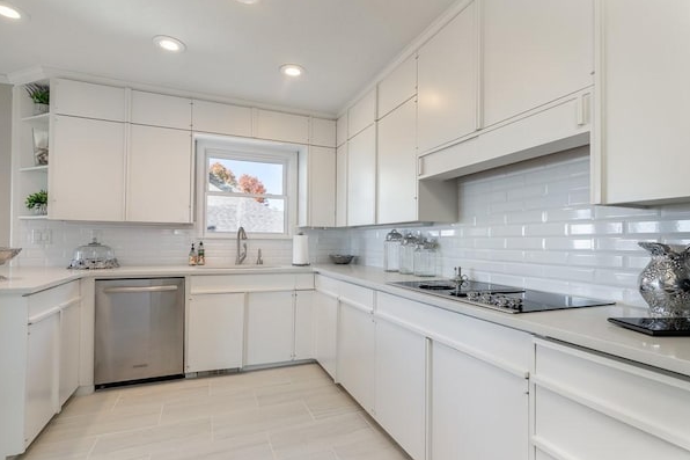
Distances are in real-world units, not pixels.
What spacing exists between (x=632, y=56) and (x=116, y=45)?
2.85 meters

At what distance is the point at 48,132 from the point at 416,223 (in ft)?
9.89

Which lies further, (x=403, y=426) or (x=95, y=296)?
(x=95, y=296)

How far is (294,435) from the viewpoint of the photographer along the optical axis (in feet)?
6.93

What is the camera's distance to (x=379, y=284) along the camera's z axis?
2118mm

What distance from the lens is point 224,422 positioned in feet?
7.36

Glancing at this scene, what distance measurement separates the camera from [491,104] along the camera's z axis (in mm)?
1719

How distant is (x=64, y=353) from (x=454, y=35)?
3.09 metres

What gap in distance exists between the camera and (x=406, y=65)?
2.43 meters

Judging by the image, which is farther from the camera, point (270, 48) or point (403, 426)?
point (270, 48)

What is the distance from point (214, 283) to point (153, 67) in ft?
5.66

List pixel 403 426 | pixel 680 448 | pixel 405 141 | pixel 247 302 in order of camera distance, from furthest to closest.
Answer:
pixel 247 302, pixel 405 141, pixel 403 426, pixel 680 448

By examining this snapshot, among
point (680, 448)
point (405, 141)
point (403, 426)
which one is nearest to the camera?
point (680, 448)

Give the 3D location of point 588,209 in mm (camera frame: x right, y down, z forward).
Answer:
(1082, -92, 1585)

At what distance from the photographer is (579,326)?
3.59 feet

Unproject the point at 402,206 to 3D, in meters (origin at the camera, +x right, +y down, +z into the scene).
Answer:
(0.39, -0.16, 2.45)

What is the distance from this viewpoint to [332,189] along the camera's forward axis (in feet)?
12.0

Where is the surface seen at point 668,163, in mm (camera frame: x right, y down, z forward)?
(978, -199, 1081)

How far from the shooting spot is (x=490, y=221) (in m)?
2.11

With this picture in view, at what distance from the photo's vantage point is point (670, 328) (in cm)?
99

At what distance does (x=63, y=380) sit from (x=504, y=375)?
104 inches

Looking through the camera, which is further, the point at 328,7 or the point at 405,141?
the point at 405,141

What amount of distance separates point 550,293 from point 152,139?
10.3 ft
